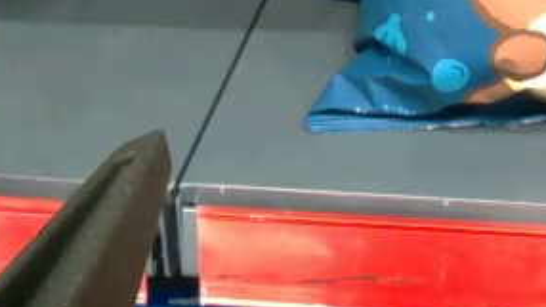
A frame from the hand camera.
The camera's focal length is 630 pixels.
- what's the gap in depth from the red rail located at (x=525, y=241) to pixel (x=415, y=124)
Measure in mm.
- ~53 millimeters
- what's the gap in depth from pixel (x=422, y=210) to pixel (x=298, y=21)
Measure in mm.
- ~127 millimeters
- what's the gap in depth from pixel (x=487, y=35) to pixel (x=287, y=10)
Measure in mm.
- ~145 millimeters
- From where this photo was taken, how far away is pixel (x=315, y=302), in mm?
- ~253 millimeters
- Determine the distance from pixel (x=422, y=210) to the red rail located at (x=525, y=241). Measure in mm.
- ~42 millimeters
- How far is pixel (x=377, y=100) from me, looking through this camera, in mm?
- ~275 millimeters
